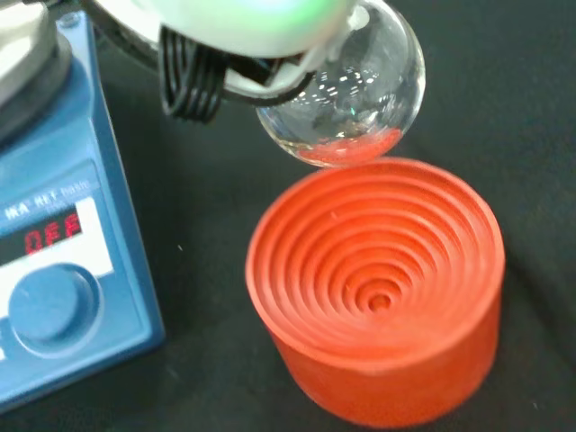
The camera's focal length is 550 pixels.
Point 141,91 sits 41 centimetres from the camera.
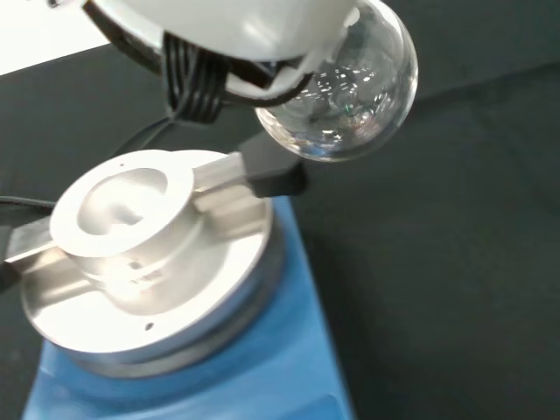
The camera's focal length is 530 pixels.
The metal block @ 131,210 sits 30 centimetres from the camera.
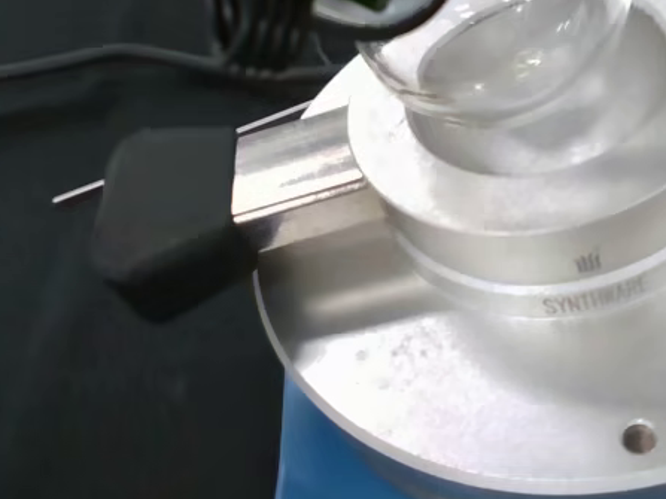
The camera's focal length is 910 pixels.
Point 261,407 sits 30 centimetres from the camera.
